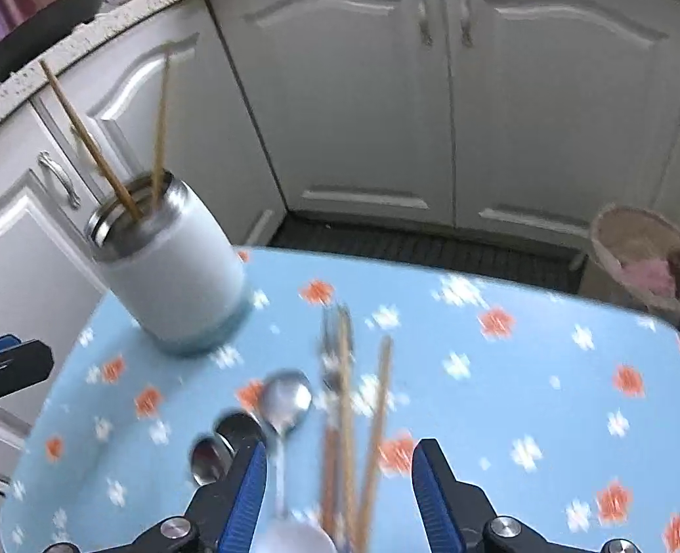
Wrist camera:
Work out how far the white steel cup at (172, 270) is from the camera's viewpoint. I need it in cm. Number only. 26.5
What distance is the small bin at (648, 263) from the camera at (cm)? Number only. 66.7
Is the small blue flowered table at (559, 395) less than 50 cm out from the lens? Yes.
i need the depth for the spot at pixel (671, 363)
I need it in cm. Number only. 23.9
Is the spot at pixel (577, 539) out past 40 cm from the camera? No.
